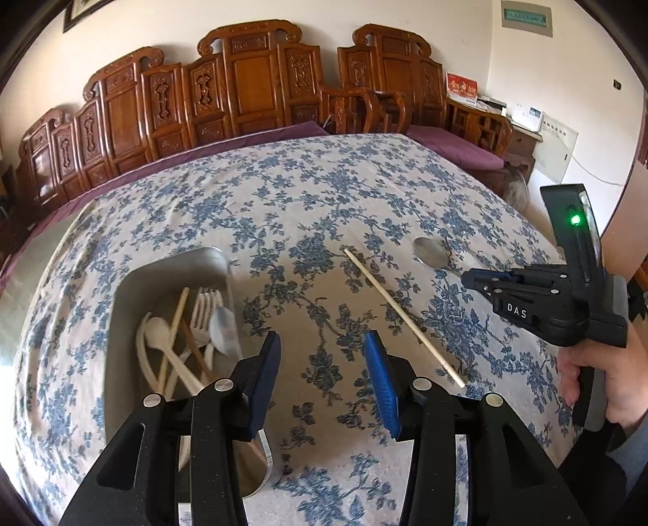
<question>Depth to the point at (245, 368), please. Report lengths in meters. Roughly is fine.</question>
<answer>0.09 m</answer>
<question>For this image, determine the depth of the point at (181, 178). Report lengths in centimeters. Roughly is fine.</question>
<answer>46 cm</answer>
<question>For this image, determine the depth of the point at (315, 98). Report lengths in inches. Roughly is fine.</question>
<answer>41 in</answer>
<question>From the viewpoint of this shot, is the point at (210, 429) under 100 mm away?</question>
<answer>yes</answer>
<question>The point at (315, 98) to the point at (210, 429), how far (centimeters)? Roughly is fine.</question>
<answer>136 cm</answer>
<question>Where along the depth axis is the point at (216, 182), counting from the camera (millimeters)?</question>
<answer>430 mm</answer>
